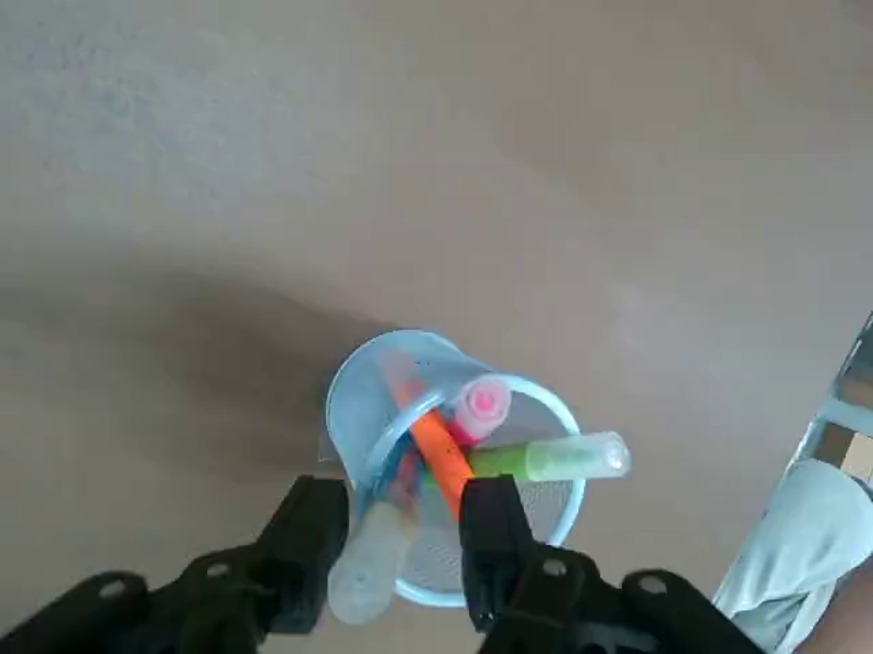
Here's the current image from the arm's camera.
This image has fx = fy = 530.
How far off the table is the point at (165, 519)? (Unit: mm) 0 millimetres
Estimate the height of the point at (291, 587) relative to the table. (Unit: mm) 154 millimetres
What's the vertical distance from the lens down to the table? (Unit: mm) 247 millimetres
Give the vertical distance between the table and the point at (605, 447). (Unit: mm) 119 millimetres
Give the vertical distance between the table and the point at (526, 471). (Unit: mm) 95 millimetres
